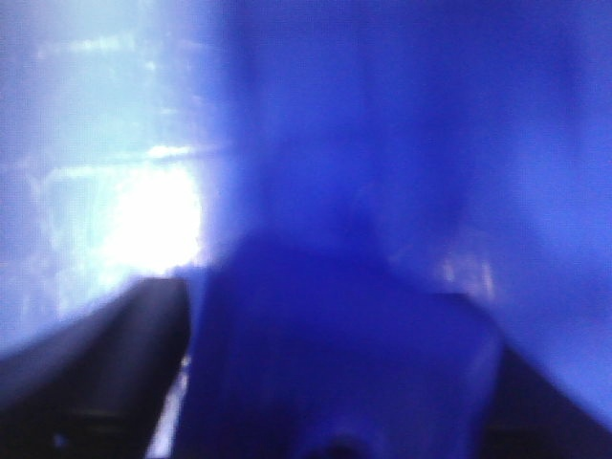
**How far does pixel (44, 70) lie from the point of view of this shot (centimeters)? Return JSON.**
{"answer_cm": 12.4}

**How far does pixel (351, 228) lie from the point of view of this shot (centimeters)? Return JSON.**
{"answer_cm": 13.2}

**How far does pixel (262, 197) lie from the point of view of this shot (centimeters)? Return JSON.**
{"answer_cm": 13.0}

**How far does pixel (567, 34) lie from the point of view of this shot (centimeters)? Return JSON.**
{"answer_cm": 12.8}

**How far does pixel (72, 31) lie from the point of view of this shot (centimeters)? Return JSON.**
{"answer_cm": 12.6}

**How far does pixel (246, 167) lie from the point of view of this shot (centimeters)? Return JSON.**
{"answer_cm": 12.6}

